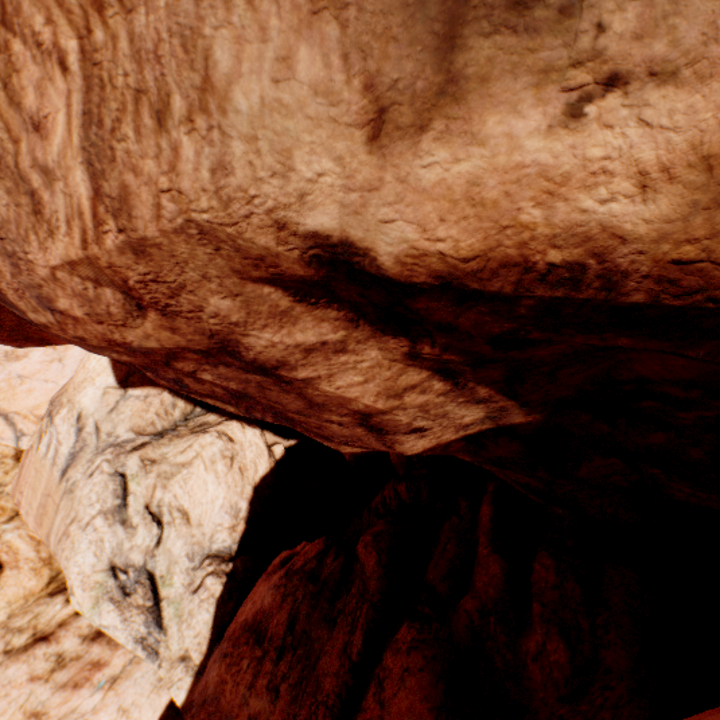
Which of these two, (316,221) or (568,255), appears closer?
(568,255)

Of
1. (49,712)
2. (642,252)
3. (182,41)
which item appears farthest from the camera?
(49,712)

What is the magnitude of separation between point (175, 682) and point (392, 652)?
5.95 metres

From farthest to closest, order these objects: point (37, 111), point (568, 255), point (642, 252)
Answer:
point (37, 111) → point (568, 255) → point (642, 252)

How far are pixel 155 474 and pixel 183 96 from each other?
1256cm

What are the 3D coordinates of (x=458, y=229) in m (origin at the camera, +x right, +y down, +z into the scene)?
(0.51, -0.68, 2.18)

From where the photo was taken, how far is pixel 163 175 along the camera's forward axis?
2.54 m

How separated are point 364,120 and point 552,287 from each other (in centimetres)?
125

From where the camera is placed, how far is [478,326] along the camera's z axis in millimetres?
2844

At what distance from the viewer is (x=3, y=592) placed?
41.6 feet

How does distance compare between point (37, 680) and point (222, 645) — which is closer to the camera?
point (222, 645)

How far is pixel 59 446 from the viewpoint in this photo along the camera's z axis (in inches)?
515

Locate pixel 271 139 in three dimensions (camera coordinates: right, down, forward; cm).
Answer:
(-48, -119, 225)

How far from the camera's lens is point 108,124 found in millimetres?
2618

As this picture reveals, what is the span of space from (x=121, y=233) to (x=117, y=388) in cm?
1237

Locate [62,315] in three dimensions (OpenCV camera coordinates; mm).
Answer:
(-2699, -417, 3890)

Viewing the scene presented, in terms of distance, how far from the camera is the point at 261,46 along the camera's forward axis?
2.12 m

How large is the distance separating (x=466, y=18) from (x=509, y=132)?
529mm

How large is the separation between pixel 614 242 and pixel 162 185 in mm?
2500

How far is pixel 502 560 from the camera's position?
8.49 meters

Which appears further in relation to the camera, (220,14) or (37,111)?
(37,111)

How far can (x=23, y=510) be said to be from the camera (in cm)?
1323

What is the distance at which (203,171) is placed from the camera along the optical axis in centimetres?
245
